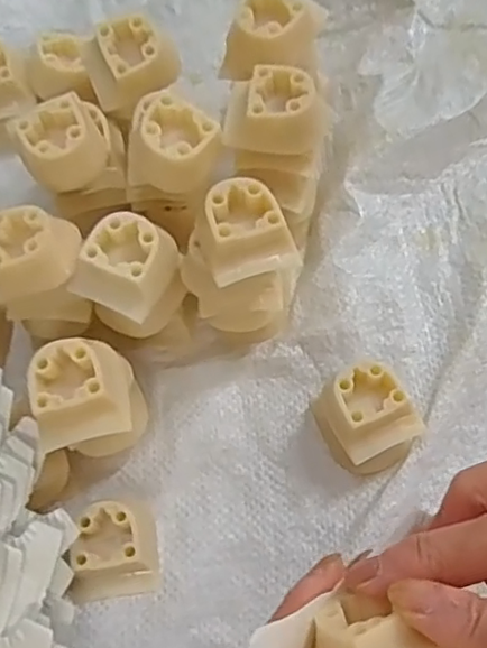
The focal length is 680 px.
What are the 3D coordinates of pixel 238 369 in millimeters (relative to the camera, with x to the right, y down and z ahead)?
(-2, 24, 338)

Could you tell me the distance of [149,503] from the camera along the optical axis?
314 mm

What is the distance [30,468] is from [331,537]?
0.135 metres

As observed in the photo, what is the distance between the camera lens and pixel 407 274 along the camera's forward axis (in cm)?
35.9

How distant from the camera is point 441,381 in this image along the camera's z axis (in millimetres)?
326

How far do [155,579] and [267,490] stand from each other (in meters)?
0.065

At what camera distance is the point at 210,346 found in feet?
1.149

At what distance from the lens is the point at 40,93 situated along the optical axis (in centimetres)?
40.1

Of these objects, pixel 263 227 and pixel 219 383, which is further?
pixel 219 383

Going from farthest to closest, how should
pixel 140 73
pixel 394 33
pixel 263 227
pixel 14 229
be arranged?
pixel 394 33
pixel 140 73
pixel 14 229
pixel 263 227

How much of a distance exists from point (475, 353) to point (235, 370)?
0.394ft

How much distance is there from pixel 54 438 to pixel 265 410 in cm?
10.0

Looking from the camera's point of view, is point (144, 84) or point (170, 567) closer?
point (170, 567)

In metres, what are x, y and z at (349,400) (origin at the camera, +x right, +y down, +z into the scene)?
(0.049, 0.036, 0.306)

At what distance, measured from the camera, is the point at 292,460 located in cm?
32.1

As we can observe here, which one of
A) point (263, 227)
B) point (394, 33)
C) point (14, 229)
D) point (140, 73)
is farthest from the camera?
point (394, 33)

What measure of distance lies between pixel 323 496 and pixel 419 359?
0.086m

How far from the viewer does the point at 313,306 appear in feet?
1.146

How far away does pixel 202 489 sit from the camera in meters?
0.316

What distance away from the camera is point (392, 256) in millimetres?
362

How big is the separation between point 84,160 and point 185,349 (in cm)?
10.0

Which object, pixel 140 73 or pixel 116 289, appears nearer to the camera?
pixel 116 289

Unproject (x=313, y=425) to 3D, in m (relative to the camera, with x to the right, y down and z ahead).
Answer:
(0.035, 0.051, 0.328)
